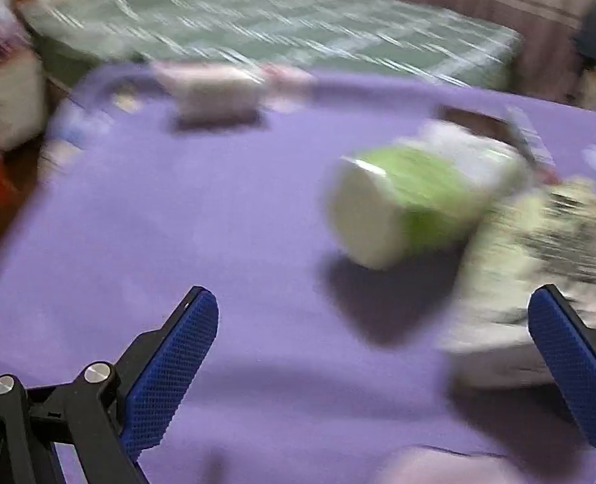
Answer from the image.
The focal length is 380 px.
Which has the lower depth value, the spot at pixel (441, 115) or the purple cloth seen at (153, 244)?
The purple cloth seen at (153, 244)
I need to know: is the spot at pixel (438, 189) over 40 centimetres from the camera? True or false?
False
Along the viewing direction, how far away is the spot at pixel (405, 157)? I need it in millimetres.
Around 187 millimetres
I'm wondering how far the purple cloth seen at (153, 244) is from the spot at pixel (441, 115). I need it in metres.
Around 0.266 metres
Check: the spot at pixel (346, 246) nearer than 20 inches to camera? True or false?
True
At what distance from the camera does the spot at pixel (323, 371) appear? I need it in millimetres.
Around 174 millimetres
